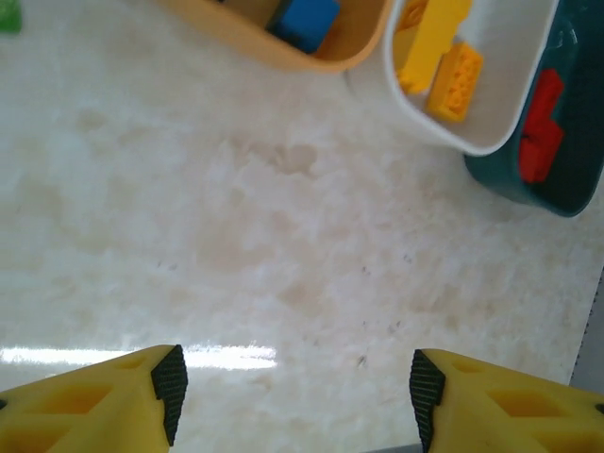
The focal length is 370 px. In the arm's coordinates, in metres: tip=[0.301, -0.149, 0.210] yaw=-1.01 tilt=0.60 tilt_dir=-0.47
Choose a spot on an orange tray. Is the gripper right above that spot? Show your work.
Orange tray: at (360, 25)
Going straight down, the gripper lands at: (157, 239)
Error right in the picture ~ 0.132 m
Error up in the picture ~ 0.148 m
Picture right, in the arm's axes = (cos(yaw), sin(yaw)) = (cos(-1.01), sin(-1.01)) = (0.532, -0.847)
Picture up, in the arm's axes = (-sin(yaw), cos(yaw)) = (0.847, 0.532)
Move = error right * picture right + error up * picture up = 0.132 * (0.532, -0.847) + 0.148 * (0.847, 0.532) = (0.196, -0.033) m
Target = tip + move = (0.301, -0.149) + (0.196, -0.033) = (0.497, -0.182) m
Distance to move = sqrt(0.196**2 + (-0.033)**2) = 0.199 m
Lined up (within 0.02 m)? 0.199 >= 0.02, so no
